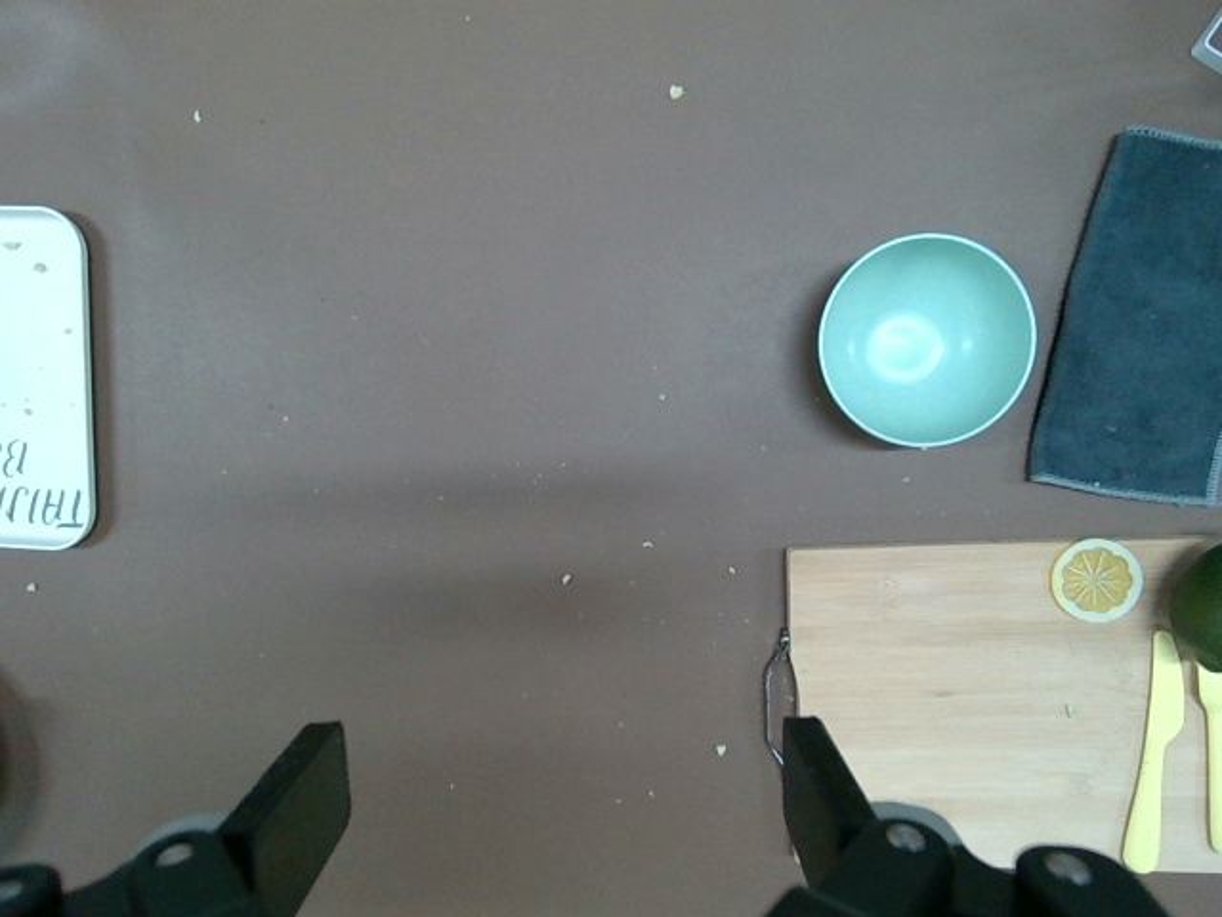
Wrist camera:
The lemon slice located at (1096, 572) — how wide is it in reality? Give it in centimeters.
6.0cm.
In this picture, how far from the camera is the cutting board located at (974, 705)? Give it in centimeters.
51.7cm.
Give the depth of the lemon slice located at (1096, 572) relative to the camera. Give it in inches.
19.6in.
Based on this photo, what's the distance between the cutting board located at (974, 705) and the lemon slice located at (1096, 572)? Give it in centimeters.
12.4cm.
